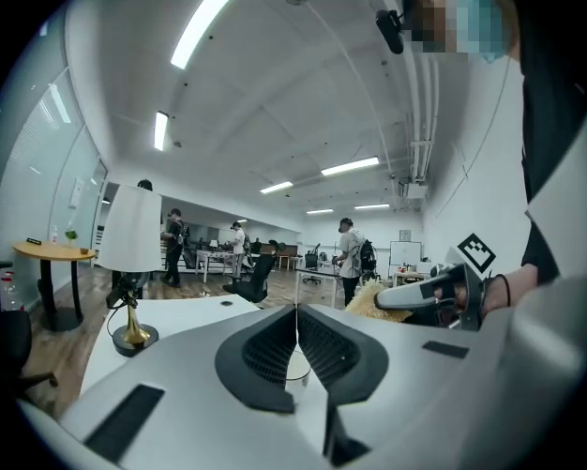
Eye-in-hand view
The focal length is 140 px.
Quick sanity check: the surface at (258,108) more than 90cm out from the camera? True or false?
true
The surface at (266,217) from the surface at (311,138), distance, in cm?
383cm
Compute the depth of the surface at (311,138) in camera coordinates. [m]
2.96m
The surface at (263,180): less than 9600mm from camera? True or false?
true
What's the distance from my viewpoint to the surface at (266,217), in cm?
609cm
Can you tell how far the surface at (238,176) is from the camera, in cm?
475cm
